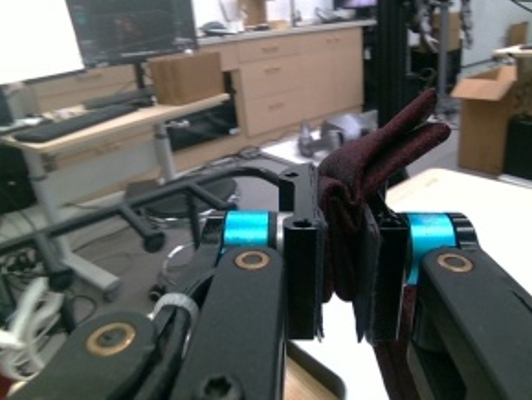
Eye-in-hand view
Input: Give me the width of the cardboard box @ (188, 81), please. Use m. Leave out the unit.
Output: 0.19
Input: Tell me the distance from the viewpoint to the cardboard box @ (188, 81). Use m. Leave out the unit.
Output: 1.55
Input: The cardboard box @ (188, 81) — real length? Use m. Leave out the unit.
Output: 0.27
